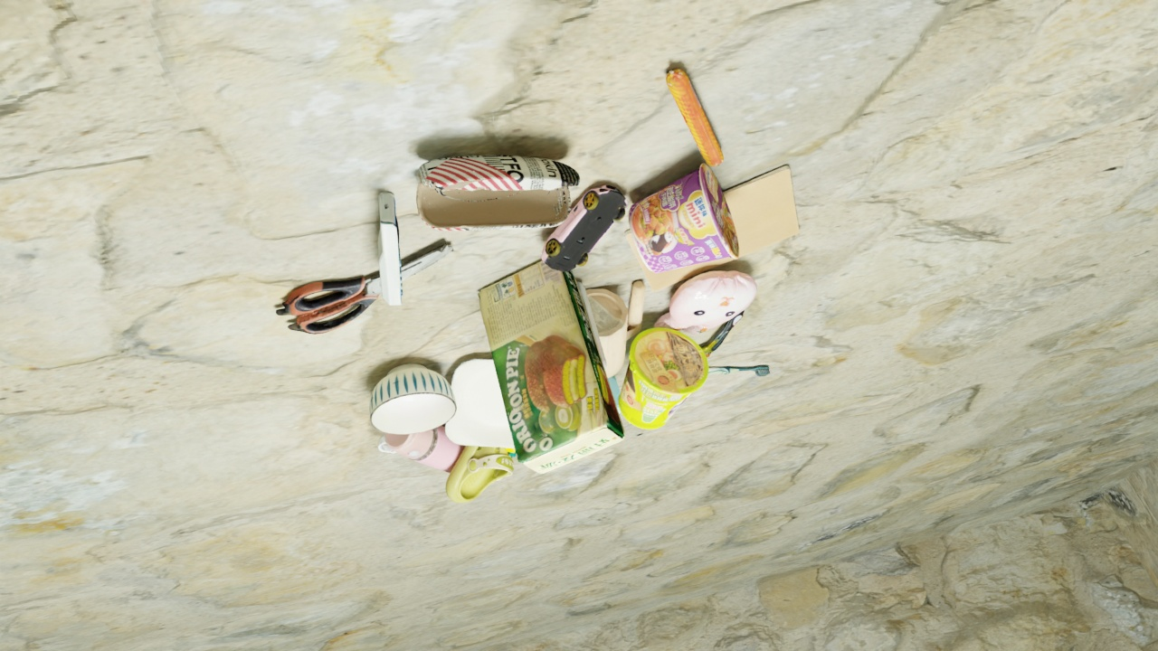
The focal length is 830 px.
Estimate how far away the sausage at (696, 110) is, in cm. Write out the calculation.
Opposite edges: (671, 66), (717, 165)
Real span across the view ≈ 11.4 cm
Span in pixels = √((717 - 671)² + (165 - 66)²) = 109 px
Depth = focal length · real span / span in pixels = 830 · 11.4 / 109 = 86.8 cm
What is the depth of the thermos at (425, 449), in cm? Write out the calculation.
Opposite edges: (385, 434), (458, 457)
Real span across the view ≈ 12.0 cm
Span in pixels = √((458 - 385)² + (457 - 434)²) = 77 px
Depth = focal length · real span / span in pixels = 830 · 12.0 / 77 = 129.4 cm
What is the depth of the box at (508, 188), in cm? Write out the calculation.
Opposite edges: (418, 185), (577, 185)
Real span across the view ≈ 16.2 cm
Span in pixels = 577 - 418 = 159 px
Depth = focal length · real span / span in pixels = 830 · 16.2 / 159 = 84.6 cm
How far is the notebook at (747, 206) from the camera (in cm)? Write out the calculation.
Opposite edges: (639, 265), (794, 198)
Real span across the view ≈ 21.2 cm
Span in pixels = √((794 - 639)² + (265 - 198)²) = 169 px
Depth = focal length · real span / span in pixels = 830 · 21.2 / 169 = 104.1 cm
